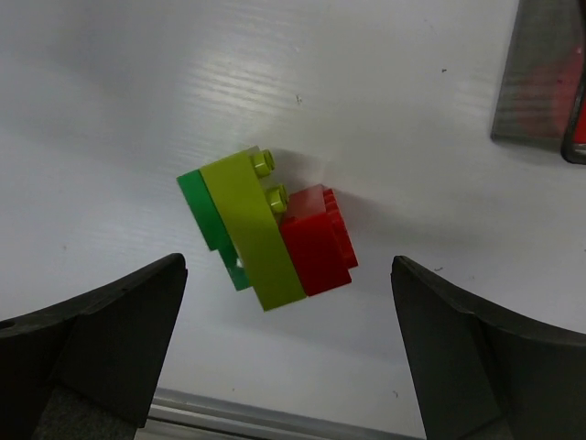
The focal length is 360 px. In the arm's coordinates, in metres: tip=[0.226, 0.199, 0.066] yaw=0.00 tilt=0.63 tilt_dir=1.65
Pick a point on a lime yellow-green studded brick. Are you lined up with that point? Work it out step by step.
Lime yellow-green studded brick: at (249, 206)
Spot straight below the gripper: (286, 263)
Error right in the picture ≈ -0.013 m
Error up in the picture ≈ 0.026 m
Picture right, in the arm's axes = (cos(yaw), sin(yaw)) = (cos(0.00), sin(0.00)) = (1.000, 0.000)
Picture up, in the arm's axes = (-sin(yaw), cos(yaw)) = (0.000, 1.000)
Move = error right * picture right + error up * picture up = -0.013 * (1.000, 0.000) + 0.026 * (0.000, 1.000) = (-0.013, 0.026) m
Goal = tip + move = (0.226, 0.199) + (-0.013, 0.026) = (0.213, 0.225) m
Distance to move = sqrt((-0.013)^2 + 0.026^2) = 0.029 m
Lined up (within 0.02 m)? 0.029 >= 0.02, so no
